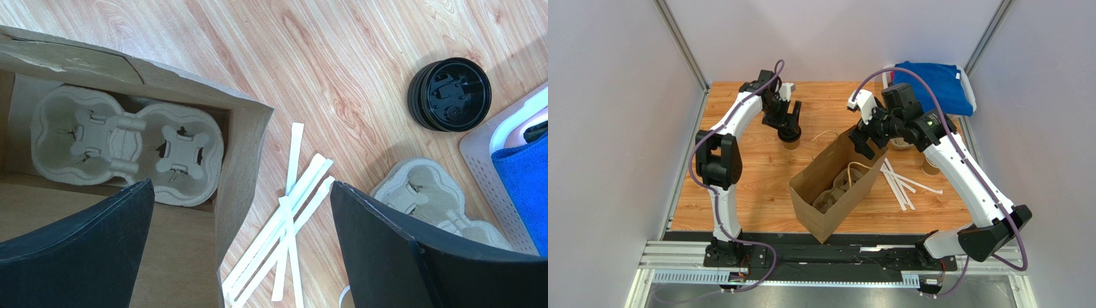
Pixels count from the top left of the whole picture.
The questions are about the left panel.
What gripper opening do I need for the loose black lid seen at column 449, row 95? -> Approx. 9.8 centimeters
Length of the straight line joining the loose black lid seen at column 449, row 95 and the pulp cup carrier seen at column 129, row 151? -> Approx. 39.9 centimeters
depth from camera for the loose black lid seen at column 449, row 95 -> Approx. 40.8 centimeters
